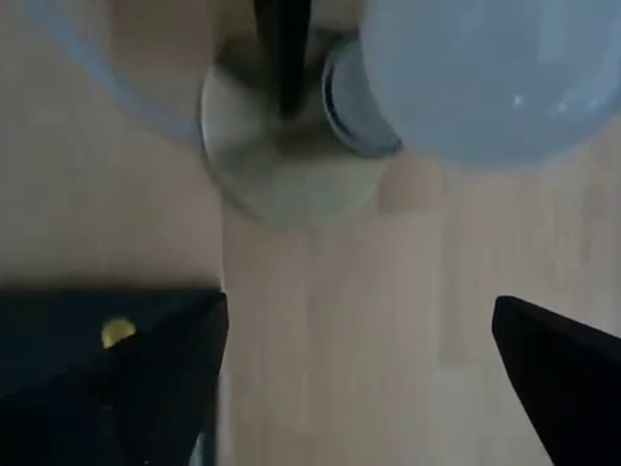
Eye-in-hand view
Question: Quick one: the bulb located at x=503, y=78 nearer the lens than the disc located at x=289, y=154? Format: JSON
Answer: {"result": true}

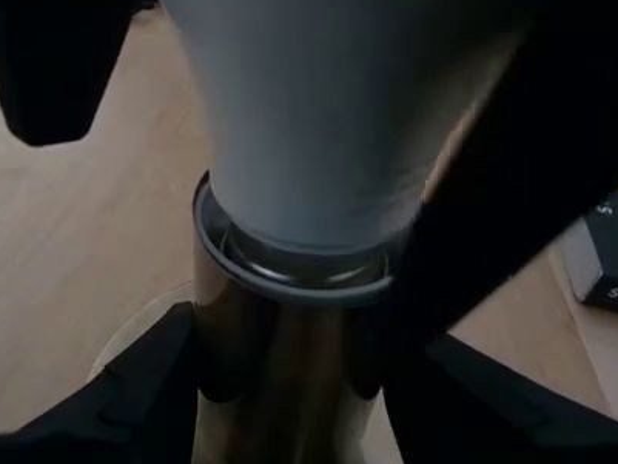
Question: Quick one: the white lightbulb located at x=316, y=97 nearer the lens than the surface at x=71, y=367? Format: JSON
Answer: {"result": true}

